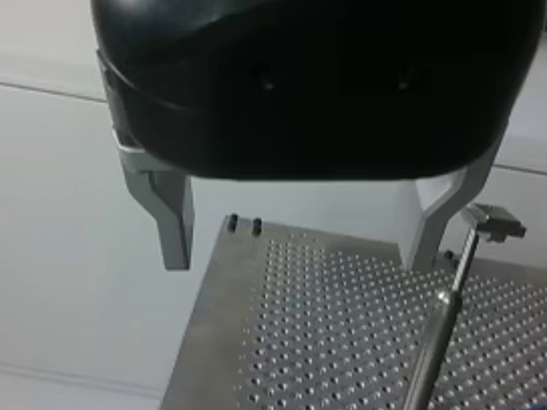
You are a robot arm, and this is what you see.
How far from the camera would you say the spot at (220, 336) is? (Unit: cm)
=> Estimated at 49.6 centimetres.
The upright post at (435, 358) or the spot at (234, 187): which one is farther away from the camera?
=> The spot at (234, 187) is farther.
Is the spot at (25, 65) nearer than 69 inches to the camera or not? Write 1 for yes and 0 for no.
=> 1
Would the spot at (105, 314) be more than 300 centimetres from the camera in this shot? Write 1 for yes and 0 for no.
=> 0
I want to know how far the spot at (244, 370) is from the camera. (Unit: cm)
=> Close to 45.7 centimetres.
